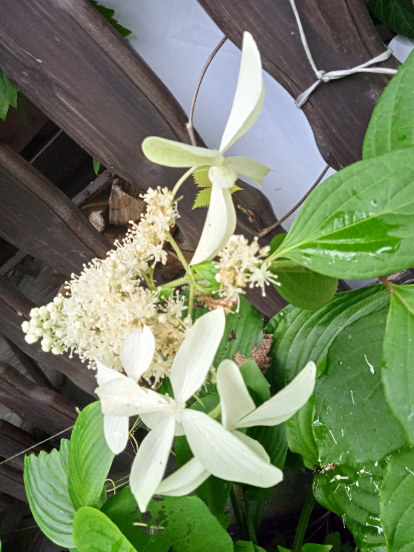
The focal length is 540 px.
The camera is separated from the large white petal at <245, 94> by 16.7 cm.
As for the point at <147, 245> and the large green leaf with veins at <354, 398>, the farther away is the large green leaf with veins at <354, 398>.
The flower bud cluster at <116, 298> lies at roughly 19.3 cm from the camera.
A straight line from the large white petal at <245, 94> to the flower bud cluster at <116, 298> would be 8.2 cm long.
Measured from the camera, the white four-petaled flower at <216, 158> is 17.7 cm away.
